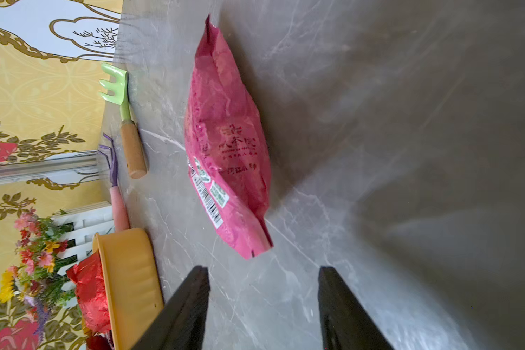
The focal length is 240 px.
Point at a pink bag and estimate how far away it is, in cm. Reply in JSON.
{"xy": [227, 149], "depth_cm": 11.2}
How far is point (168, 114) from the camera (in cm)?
26.9
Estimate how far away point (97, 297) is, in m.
0.307
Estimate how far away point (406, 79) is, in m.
0.088
